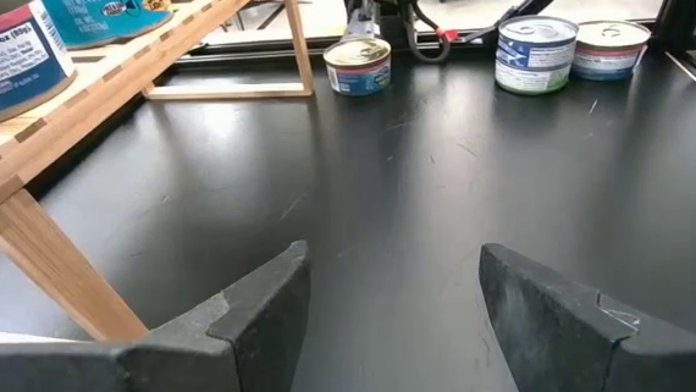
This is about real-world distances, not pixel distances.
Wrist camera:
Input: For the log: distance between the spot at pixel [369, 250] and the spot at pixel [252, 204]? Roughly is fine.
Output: 126 millimeters
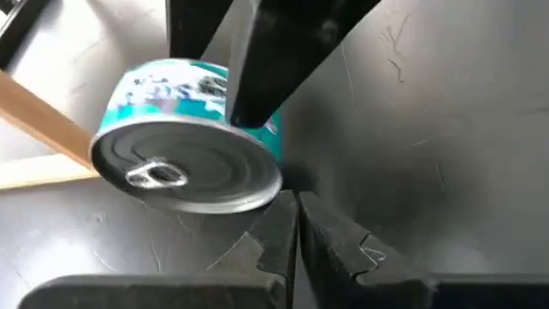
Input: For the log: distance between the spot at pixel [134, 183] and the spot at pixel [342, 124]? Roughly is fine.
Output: 111 millimeters
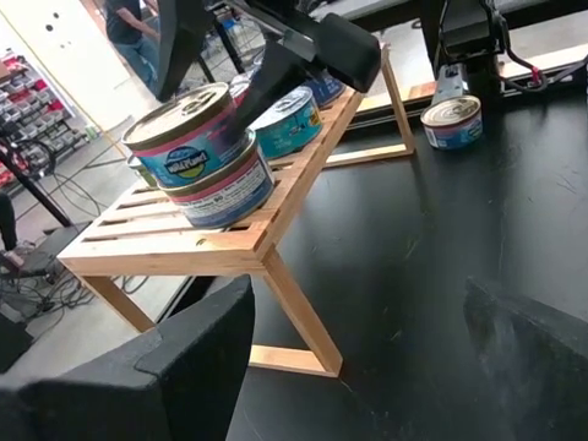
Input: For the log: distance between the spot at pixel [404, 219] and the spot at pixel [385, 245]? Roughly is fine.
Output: 47 millimeters
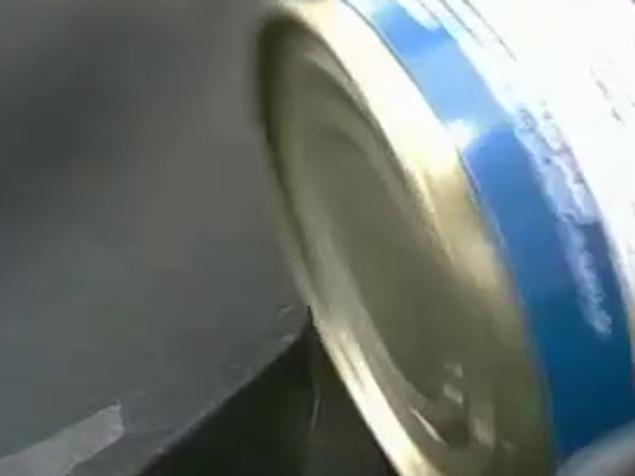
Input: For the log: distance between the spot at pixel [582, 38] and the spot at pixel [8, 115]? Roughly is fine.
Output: 144 millimeters
